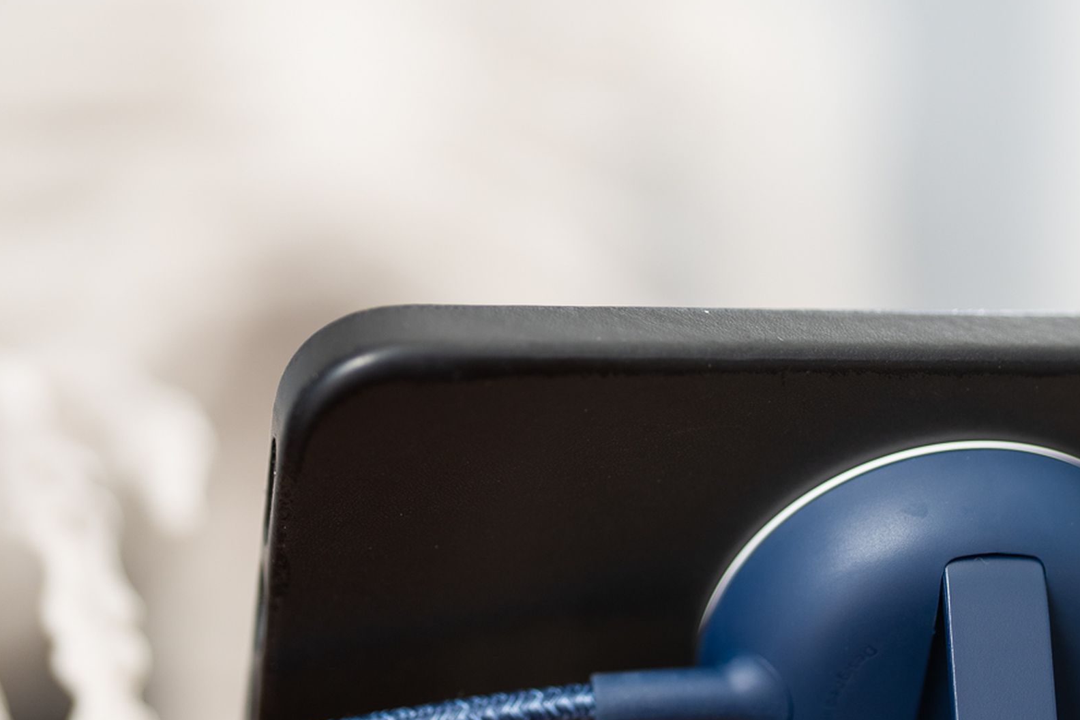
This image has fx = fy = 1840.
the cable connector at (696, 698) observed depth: 245 millimeters
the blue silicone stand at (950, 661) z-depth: 236 millimeters
